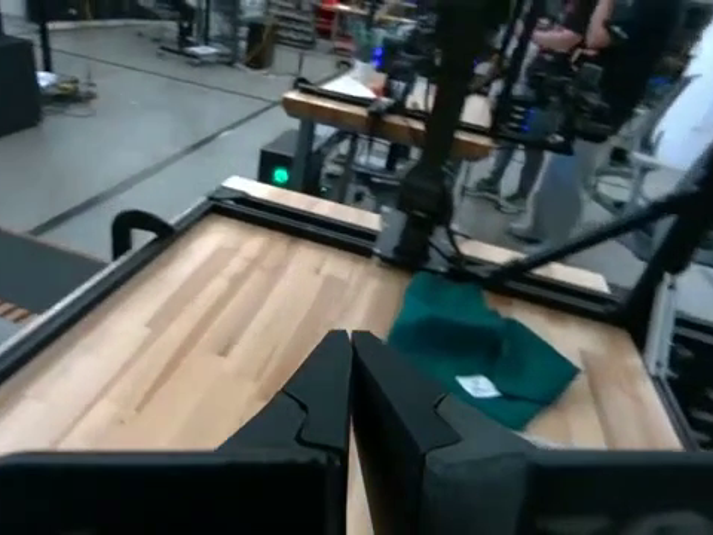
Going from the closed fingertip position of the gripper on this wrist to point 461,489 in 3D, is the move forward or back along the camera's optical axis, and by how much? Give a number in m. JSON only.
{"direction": "back", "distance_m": 0.058}

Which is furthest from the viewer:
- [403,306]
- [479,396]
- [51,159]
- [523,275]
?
[51,159]

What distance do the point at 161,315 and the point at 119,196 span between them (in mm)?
2345

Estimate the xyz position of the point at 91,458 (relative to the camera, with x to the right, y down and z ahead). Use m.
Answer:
(-0.019, 0.014, 0.032)

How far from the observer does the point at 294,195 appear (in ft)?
3.291

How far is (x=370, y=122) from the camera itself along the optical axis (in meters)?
1.879

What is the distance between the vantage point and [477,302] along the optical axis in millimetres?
763

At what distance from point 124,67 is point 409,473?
5.904 meters

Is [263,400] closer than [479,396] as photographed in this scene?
Yes

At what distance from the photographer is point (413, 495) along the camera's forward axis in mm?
65

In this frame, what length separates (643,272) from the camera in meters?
0.789

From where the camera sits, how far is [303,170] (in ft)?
7.019

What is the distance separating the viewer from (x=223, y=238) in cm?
80.4

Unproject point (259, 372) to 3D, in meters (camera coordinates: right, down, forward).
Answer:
(-0.115, 0.123, 0.556)

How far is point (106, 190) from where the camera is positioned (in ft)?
8.671

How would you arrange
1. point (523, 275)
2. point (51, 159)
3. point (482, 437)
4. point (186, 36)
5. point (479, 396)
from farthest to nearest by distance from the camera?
1. point (186, 36)
2. point (51, 159)
3. point (523, 275)
4. point (479, 396)
5. point (482, 437)

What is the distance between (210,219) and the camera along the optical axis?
853mm

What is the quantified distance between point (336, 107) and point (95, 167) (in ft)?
6.098

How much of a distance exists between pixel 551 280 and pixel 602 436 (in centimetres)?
34.8

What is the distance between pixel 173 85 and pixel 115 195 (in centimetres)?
282.0

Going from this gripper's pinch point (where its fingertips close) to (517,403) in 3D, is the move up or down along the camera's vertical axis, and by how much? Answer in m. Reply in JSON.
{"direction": "down", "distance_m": 0.144}

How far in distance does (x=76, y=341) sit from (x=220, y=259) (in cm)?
26.2

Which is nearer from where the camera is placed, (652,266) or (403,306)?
(403,306)

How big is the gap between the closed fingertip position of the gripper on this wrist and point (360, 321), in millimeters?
579

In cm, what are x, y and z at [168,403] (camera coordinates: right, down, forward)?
(-19.9, 14.3, 49.0)

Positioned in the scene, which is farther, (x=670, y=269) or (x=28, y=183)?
(x=28, y=183)

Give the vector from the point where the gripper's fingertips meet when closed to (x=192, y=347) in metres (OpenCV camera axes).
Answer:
(-0.200, 0.076, 0.457)
